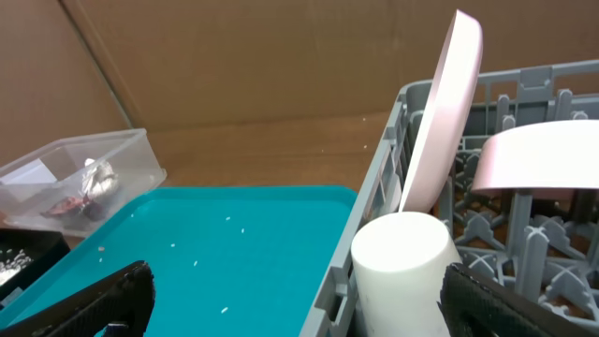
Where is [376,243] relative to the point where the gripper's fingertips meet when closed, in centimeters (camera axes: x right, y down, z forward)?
(4.7, 1.0, 8.5)

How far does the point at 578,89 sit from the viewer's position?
353 mm

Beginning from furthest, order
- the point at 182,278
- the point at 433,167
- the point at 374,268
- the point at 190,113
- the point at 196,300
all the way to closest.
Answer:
the point at 190,113 → the point at 182,278 → the point at 196,300 → the point at 433,167 → the point at 374,268

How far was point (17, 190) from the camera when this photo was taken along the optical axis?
49.3cm

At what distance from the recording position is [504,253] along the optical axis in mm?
258

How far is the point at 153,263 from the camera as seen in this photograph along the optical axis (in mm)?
390

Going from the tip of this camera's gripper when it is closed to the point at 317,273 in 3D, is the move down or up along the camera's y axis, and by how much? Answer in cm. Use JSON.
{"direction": "down", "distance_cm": 7.4}

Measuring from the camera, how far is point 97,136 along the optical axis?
25.46 inches

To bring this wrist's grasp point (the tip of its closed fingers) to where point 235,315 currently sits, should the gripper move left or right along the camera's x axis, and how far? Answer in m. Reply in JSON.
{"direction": "left", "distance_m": 0.059}

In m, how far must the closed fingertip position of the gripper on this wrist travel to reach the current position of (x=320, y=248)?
0.253

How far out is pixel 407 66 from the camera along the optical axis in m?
0.552

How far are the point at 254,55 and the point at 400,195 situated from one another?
487 millimetres

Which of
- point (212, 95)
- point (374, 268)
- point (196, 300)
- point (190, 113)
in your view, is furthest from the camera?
point (190, 113)

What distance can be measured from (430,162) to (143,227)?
431 millimetres

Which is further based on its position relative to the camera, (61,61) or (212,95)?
(61,61)

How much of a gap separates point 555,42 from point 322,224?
0.444m

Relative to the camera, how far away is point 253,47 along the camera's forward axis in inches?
25.91

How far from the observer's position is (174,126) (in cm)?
91.4

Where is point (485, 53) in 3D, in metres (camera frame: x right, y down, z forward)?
(0.308, -0.186, 0.492)

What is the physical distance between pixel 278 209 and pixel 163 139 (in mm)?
574

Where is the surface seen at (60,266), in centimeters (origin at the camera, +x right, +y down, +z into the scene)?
(-33.2, 13.9, 42.2)

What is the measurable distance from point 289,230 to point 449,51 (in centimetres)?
25.8

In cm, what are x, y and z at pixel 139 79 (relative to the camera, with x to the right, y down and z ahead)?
(-45.1, -25.3, 86.7)

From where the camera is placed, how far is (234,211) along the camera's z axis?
44.6 centimetres

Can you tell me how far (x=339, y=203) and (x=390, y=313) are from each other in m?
0.236

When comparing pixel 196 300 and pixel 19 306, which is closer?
pixel 196 300
